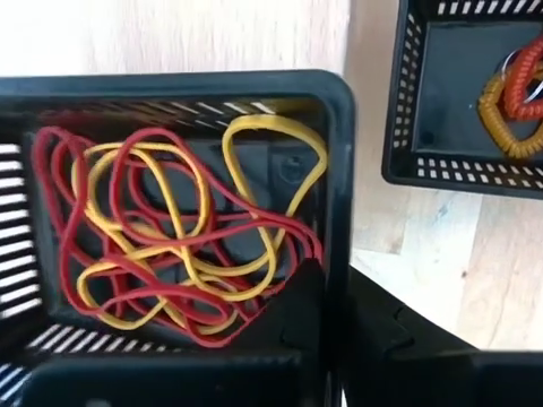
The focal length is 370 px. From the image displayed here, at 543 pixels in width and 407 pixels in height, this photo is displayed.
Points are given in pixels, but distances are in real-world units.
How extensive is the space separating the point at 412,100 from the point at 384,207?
0.083 metres

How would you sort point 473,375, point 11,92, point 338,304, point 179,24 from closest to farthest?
1. point 473,375
2. point 338,304
3. point 11,92
4. point 179,24

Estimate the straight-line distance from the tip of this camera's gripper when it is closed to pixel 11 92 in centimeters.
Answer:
10.8

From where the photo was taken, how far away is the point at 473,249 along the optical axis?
26.7 cm

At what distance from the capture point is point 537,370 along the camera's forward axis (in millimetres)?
34

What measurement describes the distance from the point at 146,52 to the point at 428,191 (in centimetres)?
26.8

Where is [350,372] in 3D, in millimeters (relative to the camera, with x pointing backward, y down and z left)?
(-80, 37, -17)

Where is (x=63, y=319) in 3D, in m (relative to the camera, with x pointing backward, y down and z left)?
(-0.282, 0.088, 0.157)

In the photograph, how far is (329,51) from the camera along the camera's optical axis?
276mm

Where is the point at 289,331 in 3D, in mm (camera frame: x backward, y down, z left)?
(-64, 22, -3)

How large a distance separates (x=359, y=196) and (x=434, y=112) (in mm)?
82

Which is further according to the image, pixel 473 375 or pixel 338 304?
pixel 338 304

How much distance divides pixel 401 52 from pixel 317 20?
96 millimetres

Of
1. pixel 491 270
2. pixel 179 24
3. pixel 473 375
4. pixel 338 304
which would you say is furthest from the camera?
pixel 179 24

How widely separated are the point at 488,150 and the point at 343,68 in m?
0.120

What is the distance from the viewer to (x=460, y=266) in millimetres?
272

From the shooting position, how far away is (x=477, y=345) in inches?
10.96

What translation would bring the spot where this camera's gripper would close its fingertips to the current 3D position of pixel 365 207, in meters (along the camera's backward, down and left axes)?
(-0.180, -0.017, -0.060)

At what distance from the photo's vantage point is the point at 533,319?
0.261 meters

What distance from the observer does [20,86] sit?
11.3 centimetres

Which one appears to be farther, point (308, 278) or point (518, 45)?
point (518, 45)

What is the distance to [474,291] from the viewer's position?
27.2 cm

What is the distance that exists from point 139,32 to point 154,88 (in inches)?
10.70

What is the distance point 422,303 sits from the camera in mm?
288

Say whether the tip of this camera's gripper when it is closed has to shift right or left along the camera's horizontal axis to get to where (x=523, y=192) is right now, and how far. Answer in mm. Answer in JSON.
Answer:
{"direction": "right", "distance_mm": 133}

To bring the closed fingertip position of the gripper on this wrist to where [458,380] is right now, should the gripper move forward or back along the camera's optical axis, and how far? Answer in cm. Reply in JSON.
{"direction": "back", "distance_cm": 7.1}

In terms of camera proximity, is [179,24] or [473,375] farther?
[179,24]
